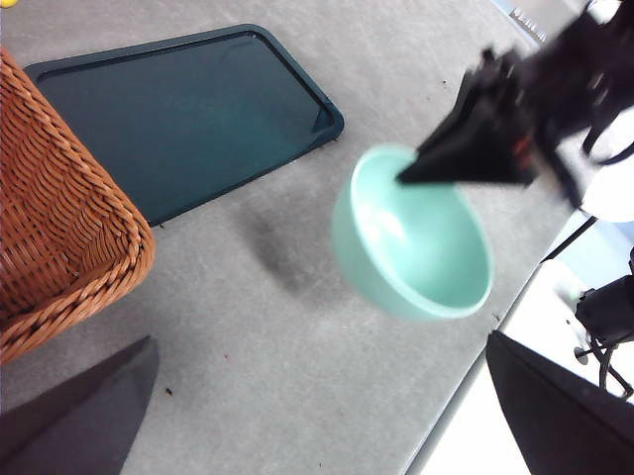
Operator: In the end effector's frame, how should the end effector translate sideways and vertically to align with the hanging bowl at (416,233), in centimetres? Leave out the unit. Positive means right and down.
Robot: 7.5, 5.5
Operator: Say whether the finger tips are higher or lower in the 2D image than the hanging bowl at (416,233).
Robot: lower
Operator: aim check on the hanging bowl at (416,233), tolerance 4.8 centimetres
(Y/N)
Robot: N
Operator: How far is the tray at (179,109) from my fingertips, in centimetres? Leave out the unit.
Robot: 34.1
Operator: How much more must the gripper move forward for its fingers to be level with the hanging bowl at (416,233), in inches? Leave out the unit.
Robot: 9.6
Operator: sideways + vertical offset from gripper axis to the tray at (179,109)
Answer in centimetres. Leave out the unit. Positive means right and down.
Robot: -13.0, -3.8
